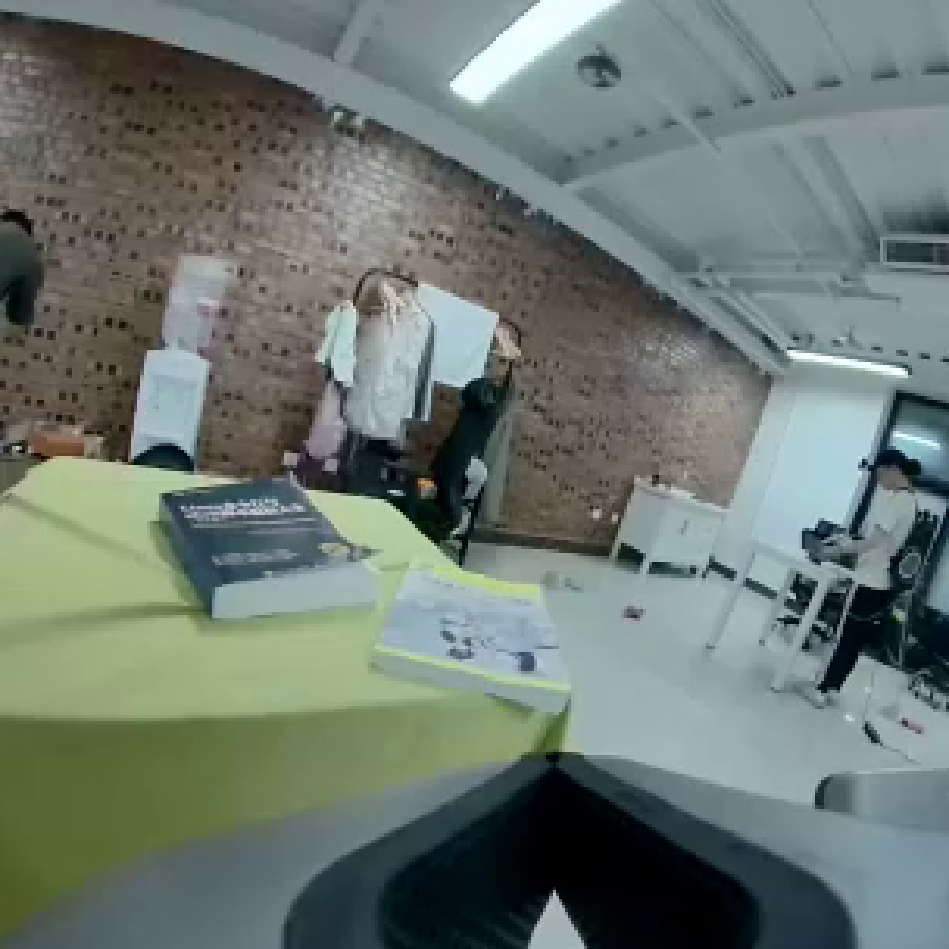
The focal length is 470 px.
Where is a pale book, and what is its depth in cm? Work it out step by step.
Position in the image: (469, 635)
Opposite edges: (389, 614), (561, 658)
Apparent size = sqrt((561 - 389)**2 + (658 - 614)**2) = 178 px
Actual size ~ 18.9 cm
Depth = focal length * actual size / apparent size = 470 * 18.9 / 178 = 49.9 cm
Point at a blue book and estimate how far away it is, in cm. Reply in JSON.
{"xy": [260, 544], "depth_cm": 45.3}
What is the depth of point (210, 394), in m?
2.286
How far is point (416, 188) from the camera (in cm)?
249.4
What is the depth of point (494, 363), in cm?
297.6
